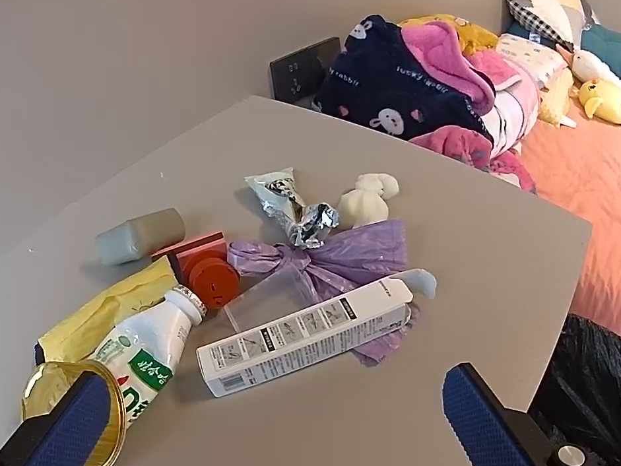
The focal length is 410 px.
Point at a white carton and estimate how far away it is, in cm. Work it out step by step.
Location: (375, 309)
Edge pixels: (203, 376), (412, 296)
Span in the image = √((412 - 203)² + (376 - 296)²) = 224 px
Real span ≈ 14.7 cm
Depth = focal length · real span / span in the image = 410 · 14.7 / 224 = 26.9 cm
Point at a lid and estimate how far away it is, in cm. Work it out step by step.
Location: (181, 297)
Edge pixels: (172, 289), (203, 318)
Span in the image = √((203 - 172)² + (318 - 289)²) = 42 px
Real span ≈ 3.0 cm
Depth = focal length · real span / span in the image = 410 · 3.0 / 42 = 29.3 cm
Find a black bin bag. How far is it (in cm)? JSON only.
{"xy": [606, 398], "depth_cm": 33.7}
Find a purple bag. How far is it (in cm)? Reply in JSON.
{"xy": [354, 258], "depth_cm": 30.5}
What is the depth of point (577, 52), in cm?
109.5
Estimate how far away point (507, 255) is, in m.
0.310
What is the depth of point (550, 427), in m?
0.414
